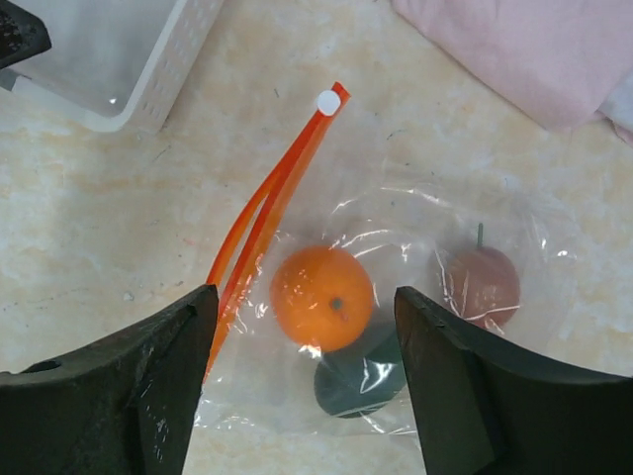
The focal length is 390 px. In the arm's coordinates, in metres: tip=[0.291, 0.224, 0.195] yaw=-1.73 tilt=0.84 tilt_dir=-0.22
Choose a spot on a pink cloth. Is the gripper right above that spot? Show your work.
Pink cloth: pixel (555, 56)
Where the gripper would land: (295, 263)
Gap right in the image ≈ 0.185 m
Gap up in the image ≈ 0.149 m
Image right, in the arm's axes = (cos(yaw), sin(yaw)) = (cos(-1.73), sin(-1.73)) = (-0.159, -0.987)
Image up, in the arm's axes = (-sin(yaw), cos(yaw)) = (0.987, -0.159)
Move = gap right × image right + gap up × image up = 0.185 × (-0.159, -0.987) + 0.149 × (0.987, -0.159) = (0.118, -0.206) m
Target = tip + move = (0.291, 0.224) + (0.118, -0.206) = (0.409, 0.018) m
Length of the move = √(0.118² + (-0.206)²) = 0.237 m
Lined up (within 0.02 m)? 0.237 ≥ 0.02, so no
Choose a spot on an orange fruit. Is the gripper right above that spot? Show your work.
Orange fruit: pixel (321, 291)
Where the gripper would land: (295, 263)
Gap right in the image ≈ 0.017 m
Gap up in the image ≈ -0.018 m
Image right, in the arm's axes = (cos(yaw), sin(yaw)) = (cos(-1.73), sin(-1.73)) = (-0.159, -0.987)
Image up, in the arm's axes = (-sin(yaw), cos(yaw)) = (0.987, -0.159)
Move = gap right × image right + gap up × image up = 0.017 × (-0.159, -0.987) + (-0.018) × (0.987, -0.159) = (-0.020, -0.014) m
Target = tip + move = (0.291, 0.224) + (-0.020, -0.014) = (0.271, 0.210) m
Length of the move = √((-0.020)² + (-0.014)²) = 0.024 m
Lined up (within 0.02 m)? 0.024 ≥ 0.02, so no
